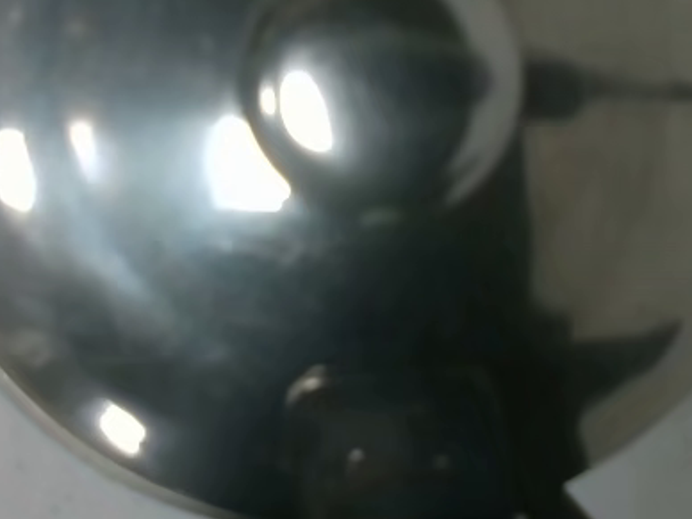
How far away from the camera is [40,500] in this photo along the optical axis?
240 millimetres

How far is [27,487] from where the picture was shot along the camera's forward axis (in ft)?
0.78

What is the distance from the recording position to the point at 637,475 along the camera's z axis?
0.914 feet

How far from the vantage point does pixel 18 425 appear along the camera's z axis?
0.757 feet
